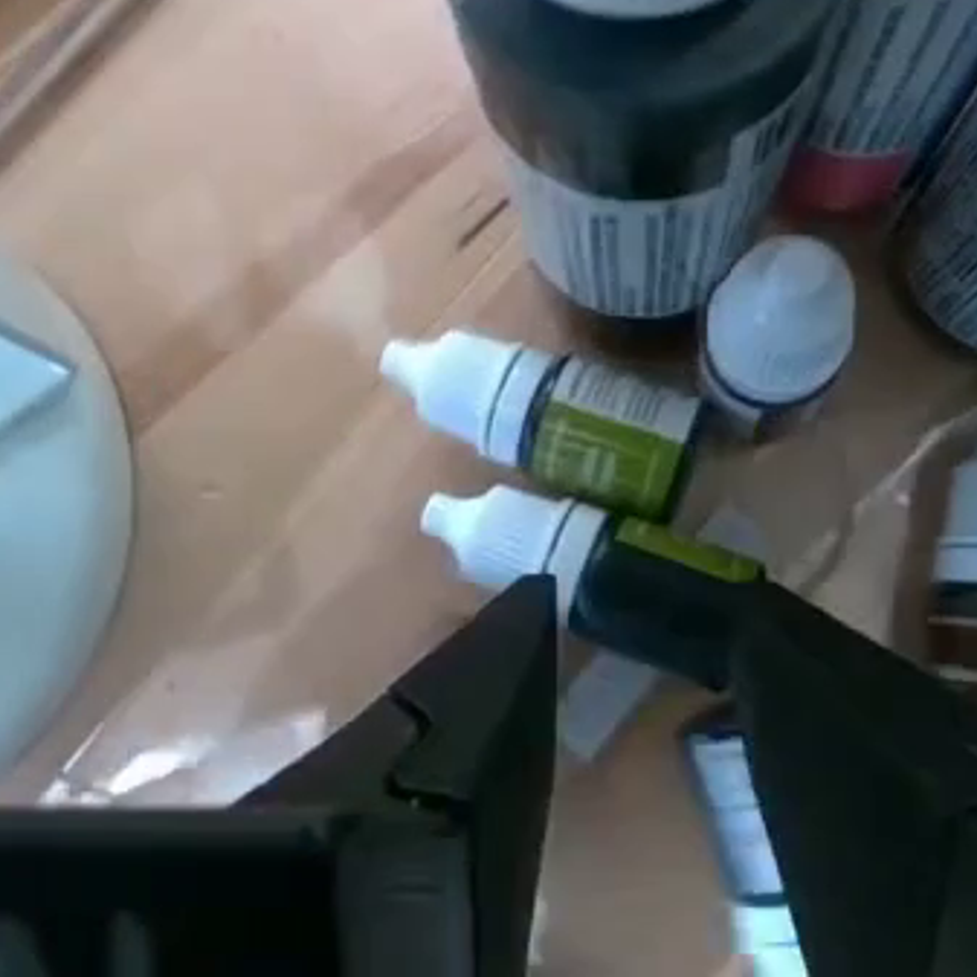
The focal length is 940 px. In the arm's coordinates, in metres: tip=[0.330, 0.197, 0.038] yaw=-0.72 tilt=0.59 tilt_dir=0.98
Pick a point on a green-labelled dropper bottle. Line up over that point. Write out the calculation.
Green-labelled dropper bottle: pixel (613, 584)
Spot straight below the gripper: (662, 637)
Offset right in the picture ≈ -0.007 m
Offset up in the picture ≈ 0.008 m
Picture right, in the arm's axes = (cos(yaw), sin(yaw)) = (cos(-0.72), sin(-0.72)) = (0.752, -0.659)
Picture up, in the arm's axes = (-sin(yaw), cos(yaw)) = (0.659, 0.752)
Move = offset right × picture right + offset up × picture up = -0.007 × (0.752, -0.659) + 0.008 × (0.659, 0.752) = (0.000, 0.011) m
New position = tip + move = (0.330, 0.197) + (0.000, 0.011) = (0.330, 0.208) m
Distance to move = √(0.000² + 0.011²) = 0.011 m
Lined up already (within 0.02 m)? 0.011 < 0.02, so yes
